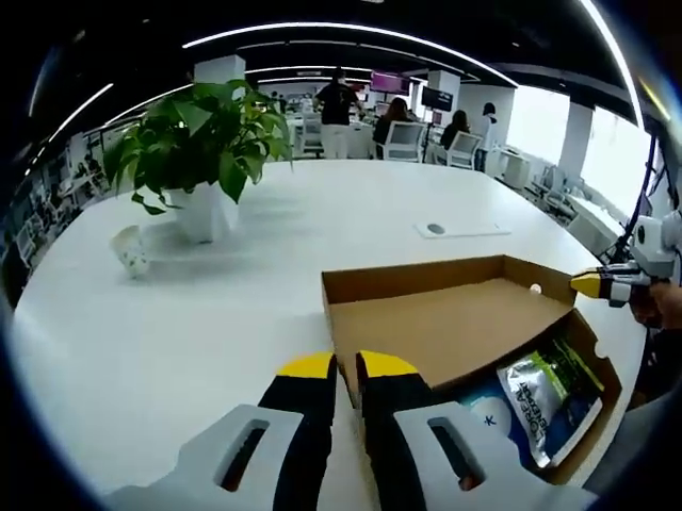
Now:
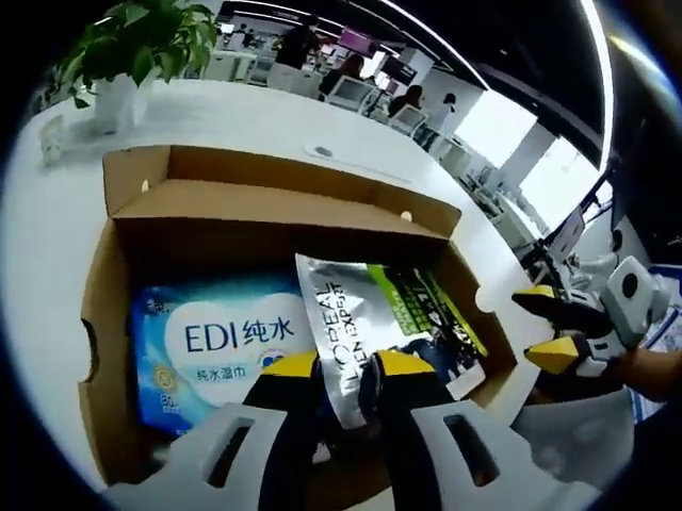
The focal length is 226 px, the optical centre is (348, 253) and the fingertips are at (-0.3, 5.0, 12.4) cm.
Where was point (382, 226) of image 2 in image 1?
[536, 322]
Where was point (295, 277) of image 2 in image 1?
[499, 386]
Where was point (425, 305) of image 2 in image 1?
[566, 369]
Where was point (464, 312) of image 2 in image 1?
[587, 362]
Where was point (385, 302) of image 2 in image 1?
[547, 381]
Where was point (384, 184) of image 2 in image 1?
[509, 258]
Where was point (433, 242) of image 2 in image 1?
[566, 316]
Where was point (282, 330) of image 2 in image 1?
[489, 423]
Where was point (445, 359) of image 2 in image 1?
[581, 405]
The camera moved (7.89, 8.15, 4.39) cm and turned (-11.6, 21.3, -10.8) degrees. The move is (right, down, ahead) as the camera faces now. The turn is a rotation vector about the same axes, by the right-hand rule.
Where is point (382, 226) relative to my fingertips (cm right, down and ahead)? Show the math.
Match in image 1: (536, 322)
Lens distortion: too large to triangulate
Depth ≈ 19.0 cm
Right of the camera = (x − centre x) × depth ÷ focal length = (382 − 348) × 19.0 ÷ 226 = 2.9 cm
Down from the camera = (y − centre y) × depth ÷ focal length = (226 − 253) × 19.0 ÷ 226 = -2.3 cm
From the fingertips = (right, down, depth) − fingertips = (2.9, -2.3, 19.0) − (-0.3, 5.0, 12.4) = (3.2, -7.3, 6.6) cm
Between the fingers? no
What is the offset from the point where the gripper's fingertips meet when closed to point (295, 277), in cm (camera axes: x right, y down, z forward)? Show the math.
Match in image 1: (499, 386)
Lens distortion: too large to triangulate
Depth ≈ 16.0 cm
Right of the camera = (x − centre x) × depth ÷ focal length = (295 − 348) × 16.0 ÷ 226 = -3.8 cm
Down from the camera = (y − centre y) × depth ÷ focal length = (277 − 253) × 16.0 ÷ 226 = 1.7 cm
From the fingertips = (right, down, depth) − fingertips = (-3.8, 1.7, 16.0) − (-0.3, 5.0, 12.4) = (-3.5, -3.3, 3.6) cm
Between the fingers? no
